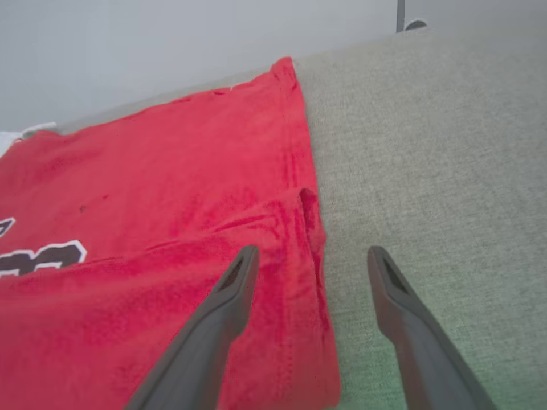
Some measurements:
Q: Guess how far the spot at pixel x=99, y=347 is from the lens. Give it in cm.
A: 14.1
Q: Who's closer to the camera, the spot at pixel x=492, y=282 or the spot at pixel x=249, y=283?
A: spot at pixel x=249, y=283
Q: If you stretched a string from the spot at pixel x=492, y=282 straight to the spot at pixel x=360, y=25, how long would it be? Give it in cm.
A: 45.1
Q: How much distance separates the camera from the spot at pixel x=474, y=121? Give it in cm.
A: 16.9
